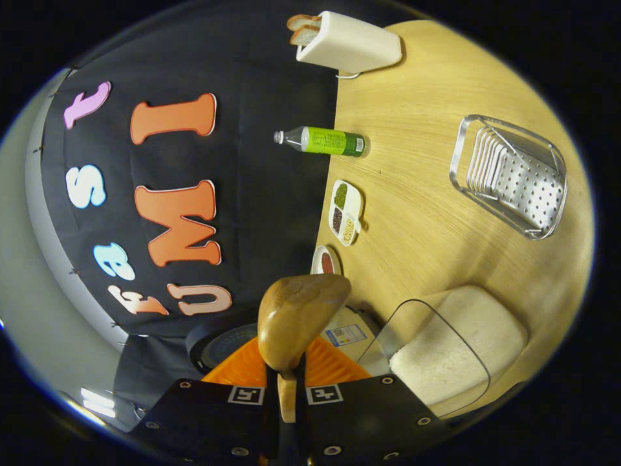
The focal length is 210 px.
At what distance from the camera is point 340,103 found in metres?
0.492

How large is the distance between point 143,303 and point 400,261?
3.454ft

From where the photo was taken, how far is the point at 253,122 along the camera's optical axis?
1.707 feet

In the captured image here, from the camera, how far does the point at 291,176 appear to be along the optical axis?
65.2 centimetres

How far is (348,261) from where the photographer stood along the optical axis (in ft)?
1.882

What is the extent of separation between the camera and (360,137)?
0.394 meters

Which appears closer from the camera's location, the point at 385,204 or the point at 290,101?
the point at 385,204

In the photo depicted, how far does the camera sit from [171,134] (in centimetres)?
46.1

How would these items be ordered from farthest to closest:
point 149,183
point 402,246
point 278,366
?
point 149,183 > point 402,246 > point 278,366

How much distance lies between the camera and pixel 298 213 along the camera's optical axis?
0.734 m

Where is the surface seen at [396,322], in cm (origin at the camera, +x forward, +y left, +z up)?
(33.1, -16.6, -18.5)

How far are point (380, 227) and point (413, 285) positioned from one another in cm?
15.7

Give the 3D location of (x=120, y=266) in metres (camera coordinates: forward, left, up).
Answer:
(0.600, 0.806, -0.165)

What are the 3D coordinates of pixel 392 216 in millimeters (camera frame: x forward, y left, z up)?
(376, -159, 36)

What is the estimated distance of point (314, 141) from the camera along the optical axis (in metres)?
0.369

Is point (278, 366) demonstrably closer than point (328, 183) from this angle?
Yes

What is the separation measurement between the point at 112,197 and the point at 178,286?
0.514 metres

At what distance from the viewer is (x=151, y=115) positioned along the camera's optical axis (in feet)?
1.304

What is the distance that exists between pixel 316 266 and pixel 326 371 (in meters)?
0.669

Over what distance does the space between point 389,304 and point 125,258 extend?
950 millimetres

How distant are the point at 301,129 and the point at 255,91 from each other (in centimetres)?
29.4

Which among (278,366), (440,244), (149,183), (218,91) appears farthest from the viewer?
(149,183)

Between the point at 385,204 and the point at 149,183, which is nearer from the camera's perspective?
the point at 385,204
